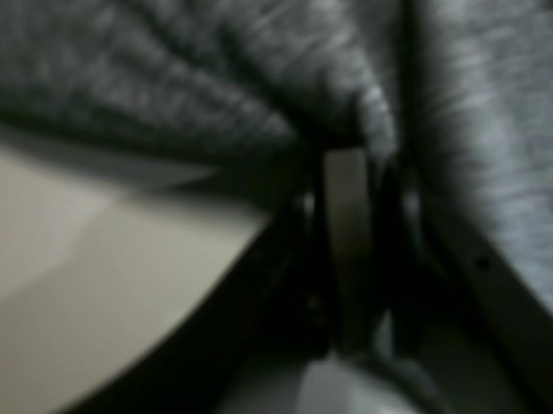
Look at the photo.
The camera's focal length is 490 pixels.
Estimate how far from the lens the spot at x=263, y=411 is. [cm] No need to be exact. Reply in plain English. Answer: In camera coordinates, the spot at x=263, y=411 has a depth of 7 cm.
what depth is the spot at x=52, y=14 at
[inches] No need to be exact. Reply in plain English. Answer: Measured from the camera, the spot at x=52, y=14 is 4 in away.
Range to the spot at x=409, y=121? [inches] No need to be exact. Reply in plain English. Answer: From the lens, the spot at x=409, y=121 is about 5 in away.
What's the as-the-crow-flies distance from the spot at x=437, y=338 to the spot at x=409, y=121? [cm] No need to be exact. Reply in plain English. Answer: Measured point to point, the spot at x=437, y=338 and the spot at x=409, y=121 are 7 cm apart.
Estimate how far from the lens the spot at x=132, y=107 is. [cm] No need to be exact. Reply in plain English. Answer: From the viewpoint of this photo, the spot at x=132, y=107 is 11 cm away.
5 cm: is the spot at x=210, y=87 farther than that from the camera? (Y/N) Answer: Y
